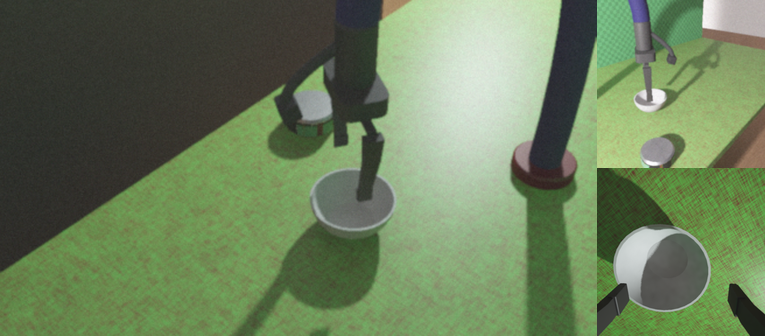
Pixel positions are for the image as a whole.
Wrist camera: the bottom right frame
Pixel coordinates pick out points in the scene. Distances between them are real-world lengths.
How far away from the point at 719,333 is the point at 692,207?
23.4 centimetres

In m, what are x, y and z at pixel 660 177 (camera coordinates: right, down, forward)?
(-0.026, -0.093, 0.157)

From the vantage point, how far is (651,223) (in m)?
0.175

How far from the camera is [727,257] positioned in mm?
187

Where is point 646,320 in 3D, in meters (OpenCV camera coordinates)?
(-0.063, 0.125, 0.231)

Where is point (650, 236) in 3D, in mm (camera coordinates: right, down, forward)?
(-39, -21, 163)

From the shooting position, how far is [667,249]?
18.2 centimetres

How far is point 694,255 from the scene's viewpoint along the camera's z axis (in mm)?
171

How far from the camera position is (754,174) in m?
0.151

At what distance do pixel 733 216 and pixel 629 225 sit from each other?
14.5 cm

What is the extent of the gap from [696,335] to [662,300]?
0.413ft

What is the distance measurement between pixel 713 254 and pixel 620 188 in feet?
0.510

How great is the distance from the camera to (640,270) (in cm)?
18.3

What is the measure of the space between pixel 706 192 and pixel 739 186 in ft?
0.138

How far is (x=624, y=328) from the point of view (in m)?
0.239

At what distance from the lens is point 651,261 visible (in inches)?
7.43

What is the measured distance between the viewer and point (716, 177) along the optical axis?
0.154m
